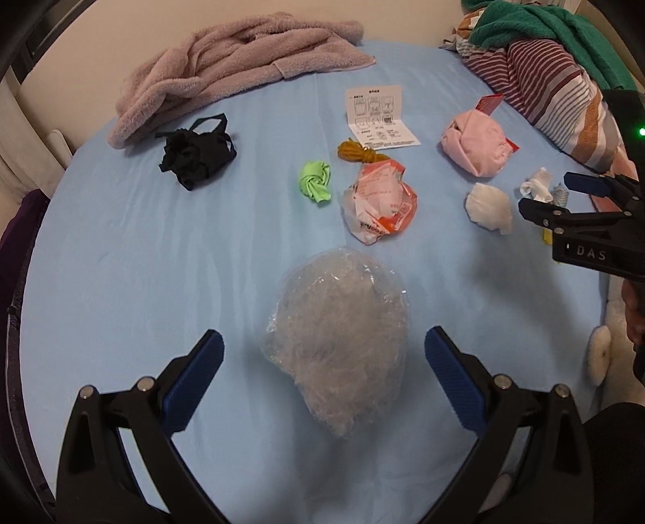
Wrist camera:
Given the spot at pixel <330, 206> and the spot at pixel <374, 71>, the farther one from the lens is the spot at pixel <374, 71>.
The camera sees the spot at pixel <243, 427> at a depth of 188 mm.
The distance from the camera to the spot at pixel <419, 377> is 196 mm.
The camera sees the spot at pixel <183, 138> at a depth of 252 mm.
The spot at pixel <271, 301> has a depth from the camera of 234 mm.
